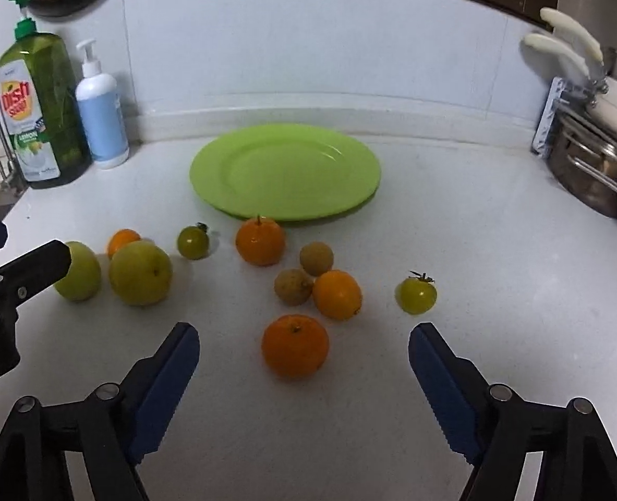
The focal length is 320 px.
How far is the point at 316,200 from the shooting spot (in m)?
0.329

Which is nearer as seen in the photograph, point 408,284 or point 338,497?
point 338,497

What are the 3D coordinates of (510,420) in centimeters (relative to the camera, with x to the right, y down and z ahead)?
(4.9, 4.2, 5.9)

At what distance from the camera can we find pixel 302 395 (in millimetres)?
192

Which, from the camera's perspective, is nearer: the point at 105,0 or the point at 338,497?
the point at 338,497

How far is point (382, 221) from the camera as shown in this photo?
1.064ft

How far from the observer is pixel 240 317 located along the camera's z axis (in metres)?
0.233

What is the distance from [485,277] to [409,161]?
21.5cm

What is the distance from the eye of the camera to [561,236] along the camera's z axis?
32.5cm

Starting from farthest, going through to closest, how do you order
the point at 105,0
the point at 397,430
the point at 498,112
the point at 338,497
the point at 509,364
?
the point at 498,112, the point at 105,0, the point at 509,364, the point at 397,430, the point at 338,497

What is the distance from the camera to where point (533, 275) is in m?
0.276

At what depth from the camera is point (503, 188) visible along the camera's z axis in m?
0.394

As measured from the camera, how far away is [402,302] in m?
0.238

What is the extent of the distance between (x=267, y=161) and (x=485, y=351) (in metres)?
0.319

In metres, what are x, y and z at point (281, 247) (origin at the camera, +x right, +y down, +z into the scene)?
(-0.022, -0.002, 0.261)

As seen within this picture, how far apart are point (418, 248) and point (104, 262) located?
0.985ft

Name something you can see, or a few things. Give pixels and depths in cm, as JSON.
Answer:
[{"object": "large orange", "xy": [295, 345], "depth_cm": 18.3}, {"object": "tangerine", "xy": [261, 242], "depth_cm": 25.1}, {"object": "empty green plate", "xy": [284, 173], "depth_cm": 37.2}]

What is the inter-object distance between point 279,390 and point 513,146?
59.2 centimetres
